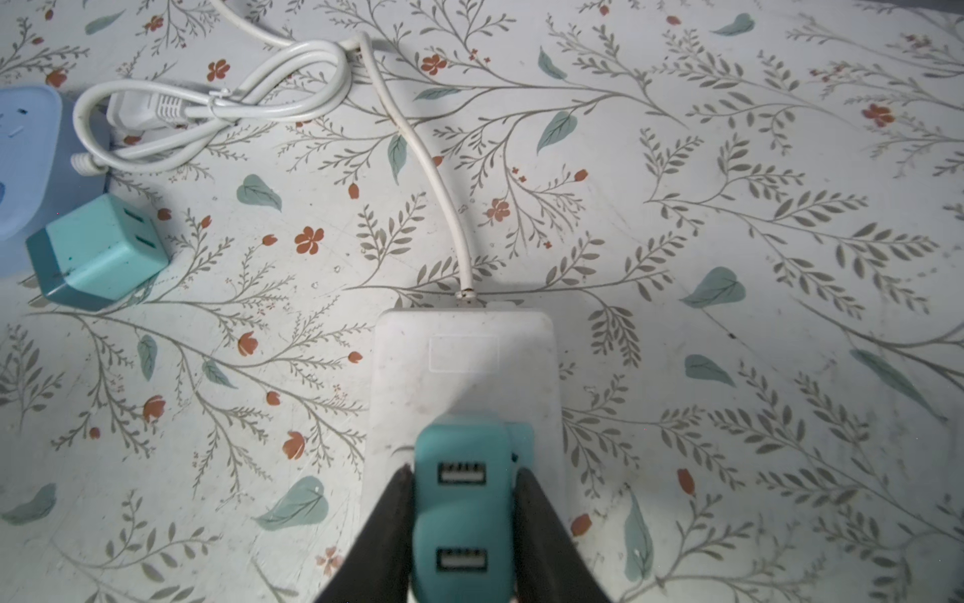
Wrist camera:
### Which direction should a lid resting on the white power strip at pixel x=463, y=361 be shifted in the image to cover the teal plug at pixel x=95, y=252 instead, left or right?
left

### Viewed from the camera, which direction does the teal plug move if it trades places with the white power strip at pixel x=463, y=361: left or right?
right

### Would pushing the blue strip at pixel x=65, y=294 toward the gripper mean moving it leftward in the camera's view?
no

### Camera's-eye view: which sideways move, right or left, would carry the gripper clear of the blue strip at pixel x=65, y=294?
right

